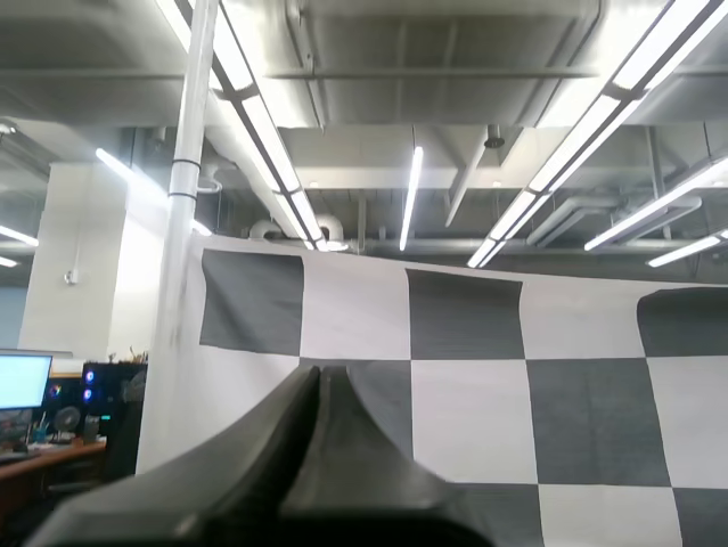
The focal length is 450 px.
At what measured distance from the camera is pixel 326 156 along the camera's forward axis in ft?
13.079

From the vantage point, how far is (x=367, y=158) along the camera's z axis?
3.954m

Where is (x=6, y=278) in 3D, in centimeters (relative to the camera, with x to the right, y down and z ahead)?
(-369.9, 5.2, 459.8)

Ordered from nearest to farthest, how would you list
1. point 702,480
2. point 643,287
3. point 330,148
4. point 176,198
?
point 702,480
point 643,287
point 176,198
point 330,148

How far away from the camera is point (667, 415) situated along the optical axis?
555mm

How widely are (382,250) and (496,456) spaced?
212.61 inches

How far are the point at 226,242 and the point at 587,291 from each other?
1.792ft

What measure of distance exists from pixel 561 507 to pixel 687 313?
0.311 m

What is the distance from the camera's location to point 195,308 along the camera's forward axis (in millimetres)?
664

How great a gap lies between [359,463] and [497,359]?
585 millimetres

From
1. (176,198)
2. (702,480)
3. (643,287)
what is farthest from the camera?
(176,198)

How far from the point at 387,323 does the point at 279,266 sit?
0.616 feet

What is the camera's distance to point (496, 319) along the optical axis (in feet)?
2.074

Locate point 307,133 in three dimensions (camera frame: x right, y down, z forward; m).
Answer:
(-0.519, -1.275, 4.046)

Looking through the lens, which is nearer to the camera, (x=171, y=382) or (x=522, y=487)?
(x=522, y=487)

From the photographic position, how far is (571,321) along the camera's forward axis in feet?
2.022

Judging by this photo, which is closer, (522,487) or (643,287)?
(522,487)

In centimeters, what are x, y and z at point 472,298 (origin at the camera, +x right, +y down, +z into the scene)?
(15.8, 3.6, 64.7)

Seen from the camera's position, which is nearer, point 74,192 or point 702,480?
point 702,480

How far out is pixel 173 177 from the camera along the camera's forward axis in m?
0.689

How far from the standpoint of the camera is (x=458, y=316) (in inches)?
25.25

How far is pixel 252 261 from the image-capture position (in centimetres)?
68.9

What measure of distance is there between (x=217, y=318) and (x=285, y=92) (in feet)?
8.016
